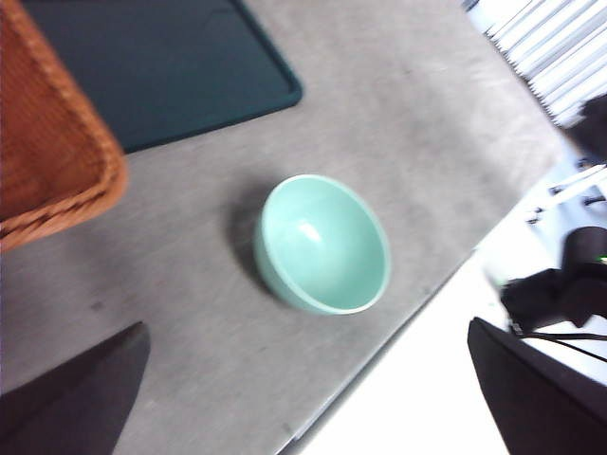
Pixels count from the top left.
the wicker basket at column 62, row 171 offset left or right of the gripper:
Left by 162 mm
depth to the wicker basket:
281 mm
